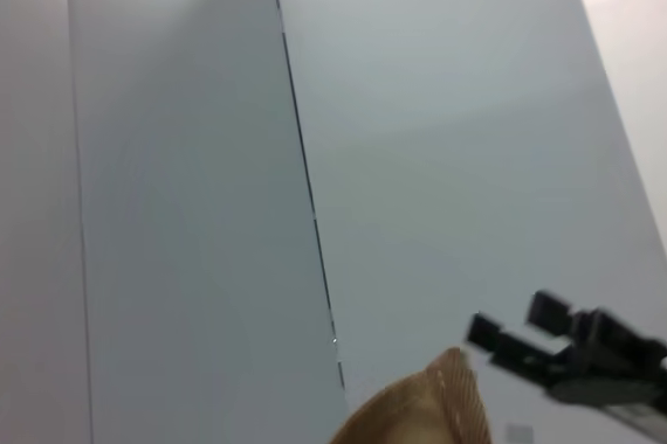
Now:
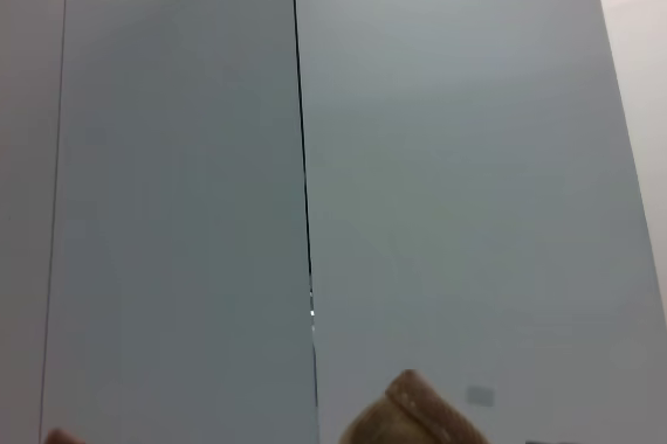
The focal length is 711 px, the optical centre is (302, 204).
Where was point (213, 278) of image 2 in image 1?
[242, 342]
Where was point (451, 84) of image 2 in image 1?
[455, 119]
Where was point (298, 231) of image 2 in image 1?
[318, 279]
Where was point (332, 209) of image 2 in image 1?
[350, 253]
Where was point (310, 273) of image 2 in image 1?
[334, 320]
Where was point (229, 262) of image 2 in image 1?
[256, 322]
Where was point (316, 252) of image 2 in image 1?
[338, 299]
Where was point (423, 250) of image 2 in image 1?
[445, 288]
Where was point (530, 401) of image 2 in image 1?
[571, 433]
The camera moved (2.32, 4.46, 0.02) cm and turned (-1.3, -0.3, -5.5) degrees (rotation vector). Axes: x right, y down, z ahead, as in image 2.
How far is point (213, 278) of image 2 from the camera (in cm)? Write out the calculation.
In image 1: (242, 342)
Lens distortion: small
With the camera's turn undone = (242, 342) rotated by (1.3, 0.3, 5.5) degrees = (234, 319)
Disparity in y = 319 - 278 = 41 px
Pixels from centre = 319 - 204 = 115 px
Depth = (focal length · move down - pixels from centre · move ahead) / disparity = (711 · 4.46 - 115 · 0.02) / 41 = (3171.06 - 2.3) / 41 = 3168.76 / 41 = 77.3 cm
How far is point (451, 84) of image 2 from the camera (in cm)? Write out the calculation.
In image 1: (455, 119)
Lens distortion: small
With the camera's turn undone = (455, 119) rotated by (1.3, 0.3, 5.5) degrees = (468, 118)
Disparity in y = 118 - 84 = 34 px
Pixels from centre = 118 - 204 = -86 px
Depth = (focal length · move down - pixels from centre · move ahead) / disparity = (711 · 4.46 - (-86) · 0.02) / 34 = (3171.06 - (-1.72)) / 34 = 3172.78 / 34 = 93.3 cm
